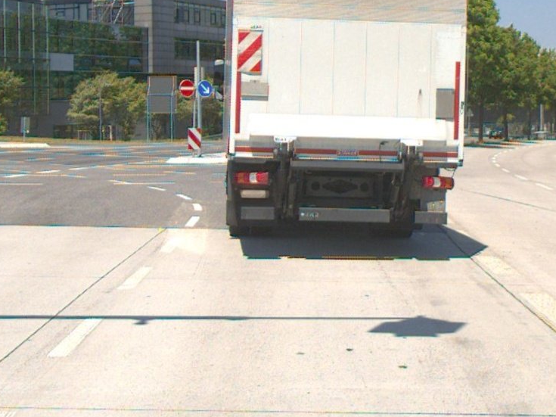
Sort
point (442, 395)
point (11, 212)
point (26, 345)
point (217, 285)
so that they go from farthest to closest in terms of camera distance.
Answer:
point (11, 212)
point (217, 285)
point (26, 345)
point (442, 395)

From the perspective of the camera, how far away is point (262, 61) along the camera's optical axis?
12.6 m

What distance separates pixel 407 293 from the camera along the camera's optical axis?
10.8 m

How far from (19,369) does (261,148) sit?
5.53 metres

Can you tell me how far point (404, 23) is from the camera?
41.5 feet

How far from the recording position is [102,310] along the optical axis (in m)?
9.78

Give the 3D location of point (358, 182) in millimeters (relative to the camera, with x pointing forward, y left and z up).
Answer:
(13293, -877, 278)

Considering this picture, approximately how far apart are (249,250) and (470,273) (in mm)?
2813

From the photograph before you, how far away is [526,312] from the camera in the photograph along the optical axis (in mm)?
9777

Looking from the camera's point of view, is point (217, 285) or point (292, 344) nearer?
point (292, 344)

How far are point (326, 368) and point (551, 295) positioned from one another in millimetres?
3809

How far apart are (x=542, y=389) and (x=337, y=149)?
594 centimetres

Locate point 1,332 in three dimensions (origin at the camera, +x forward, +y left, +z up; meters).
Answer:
(8.75, 1.95, -0.83)

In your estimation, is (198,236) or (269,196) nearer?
(269,196)

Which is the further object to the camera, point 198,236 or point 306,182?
point 198,236

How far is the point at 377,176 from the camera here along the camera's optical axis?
13.7 meters

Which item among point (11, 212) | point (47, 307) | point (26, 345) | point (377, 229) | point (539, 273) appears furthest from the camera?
point (11, 212)

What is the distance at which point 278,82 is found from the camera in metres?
12.9

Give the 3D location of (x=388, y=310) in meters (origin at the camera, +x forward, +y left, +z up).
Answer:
(9.84, -0.88, -0.78)

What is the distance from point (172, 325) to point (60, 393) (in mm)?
2143

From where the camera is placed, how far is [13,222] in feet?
57.1

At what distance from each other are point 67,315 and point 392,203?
4.87m

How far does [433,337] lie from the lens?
341 inches
